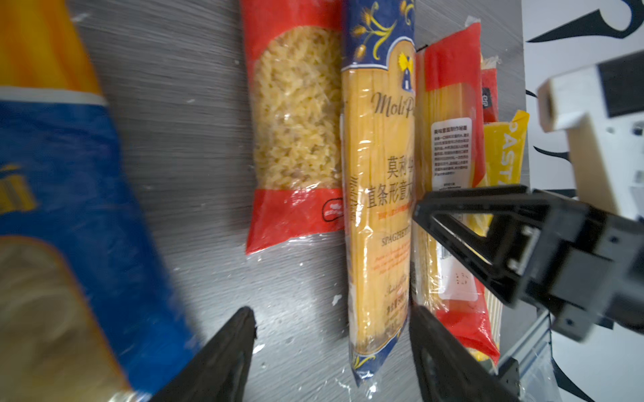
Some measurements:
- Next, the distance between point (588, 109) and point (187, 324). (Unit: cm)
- about 25 cm
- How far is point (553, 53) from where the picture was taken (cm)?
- about 50 cm
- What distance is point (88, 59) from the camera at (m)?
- about 0.11 m
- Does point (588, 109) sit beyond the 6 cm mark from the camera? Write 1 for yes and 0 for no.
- 1
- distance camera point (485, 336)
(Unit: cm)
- about 21 cm
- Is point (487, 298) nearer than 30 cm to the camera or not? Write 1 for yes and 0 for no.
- 1
